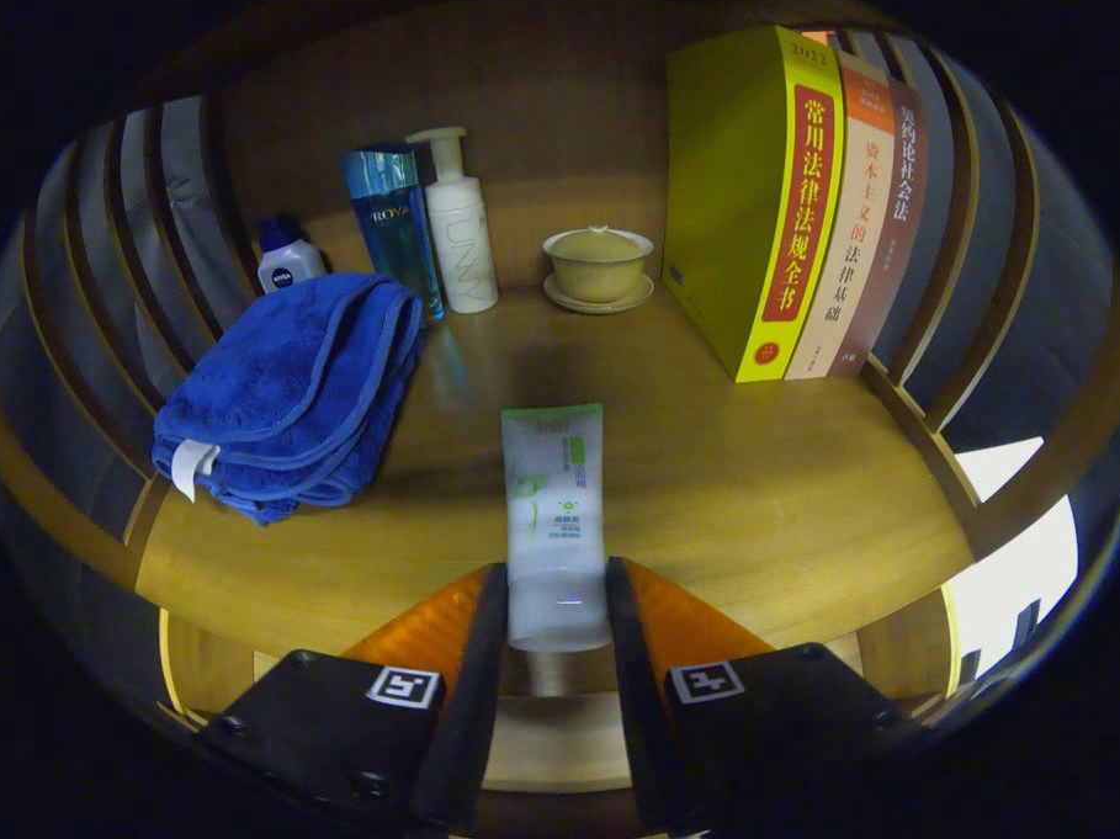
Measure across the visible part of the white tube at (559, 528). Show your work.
Physical span ≈ 3.4 cm
Endpoints: (509, 530), (601, 527)
Span in the image = √((601 - 509)² + (530 - 527)²) = 92 px
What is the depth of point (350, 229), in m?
0.295
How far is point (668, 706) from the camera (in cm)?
5.6
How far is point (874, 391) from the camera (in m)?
0.234
